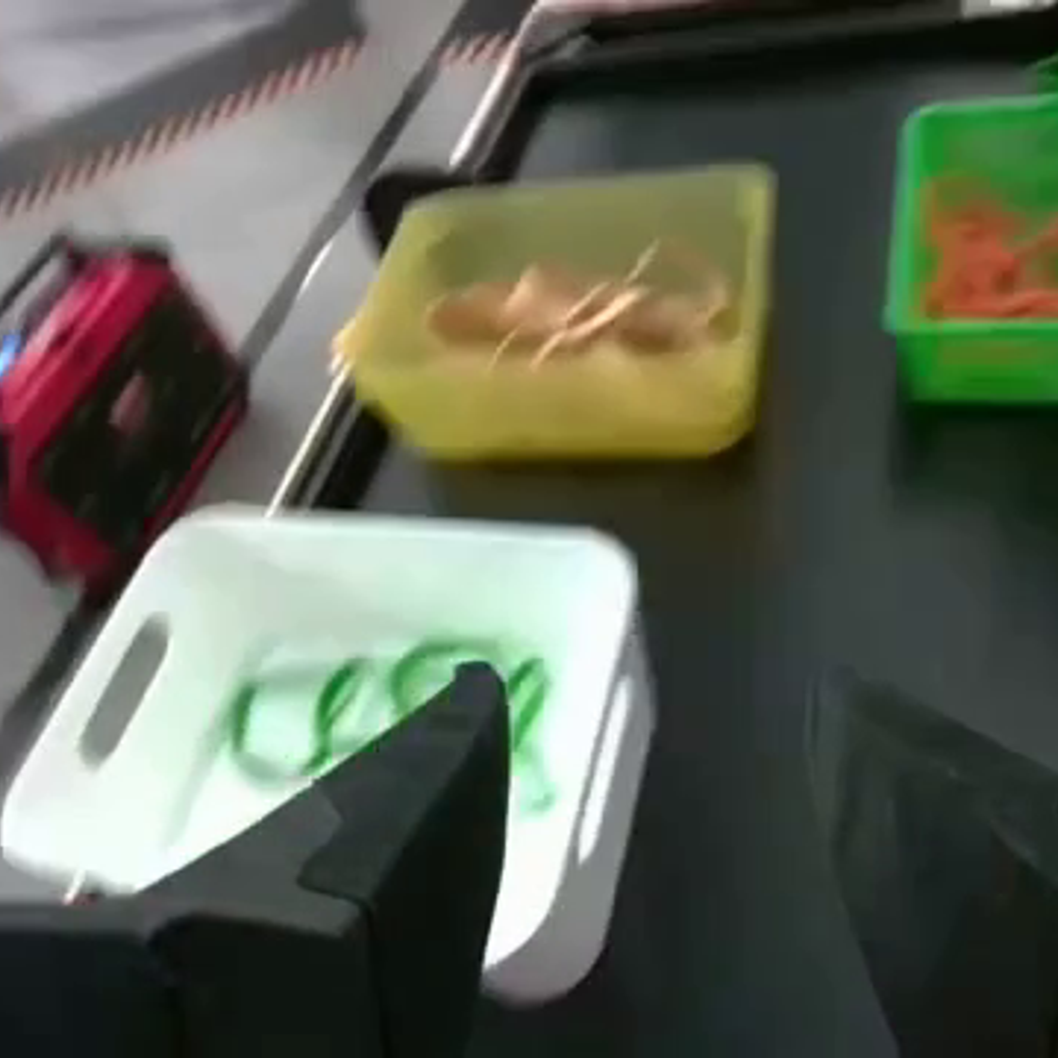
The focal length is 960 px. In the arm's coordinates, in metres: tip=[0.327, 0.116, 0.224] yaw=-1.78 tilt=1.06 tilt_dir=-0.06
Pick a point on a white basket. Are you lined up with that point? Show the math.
White basket: at (251, 583)
Where the gripper would land, going straight down: below the picture
Offset right in the picture ≈ -0.189 m
Offset up in the picture ≈ 0.173 m
Picture right, in the arm's axes = (cos(yaw), sin(yaw)) = (cos(-1.78), sin(-1.78)) = (-0.208, -0.978)
Picture up, in the arm's axes = (-sin(yaw), cos(yaw)) = (0.978, -0.208)
Move = offset right × picture right + offset up × picture up = -0.189 × (-0.208, -0.978) + 0.173 × (0.978, -0.208) = (0.209, 0.149) m
Goal = tip + move = (0.327, 0.116) + (0.209, 0.149) = (0.536, 0.265) m
Distance to move = √(0.209² + 0.149²) = 0.257 m
Lined up (within 0.02 m)? 0.257 ≥ 0.02, so no
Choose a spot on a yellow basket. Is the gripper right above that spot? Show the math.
Yellow basket: at (577, 407)
Where the gripper would land, going straight down: below the picture
Offset right in the picture ≈ -0.058 m
Offset up in the picture ≈ 0.255 m
Picture right, in the arm's axes = (cos(yaw), sin(yaw)) = (cos(-1.78), sin(-1.78)) = (-0.208, -0.978)
Picture up, in the arm's axes = (-sin(yaw), cos(yaw)) = (0.978, -0.208)
Move = offset right × picture right + offset up × picture up = -0.058 × (-0.208, -0.978) + 0.255 × (0.978, -0.208) = (0.261, 0.004) m
Goal = tip + move = (0.327, 0.116) + (0.261, 0.004) = (0.588, 0.120) m
Distance to move = √(0.261² + 0.004²) = 0.261 m
Lined up (within 0.02 m)? 0.261 ≥ 0.02, so no
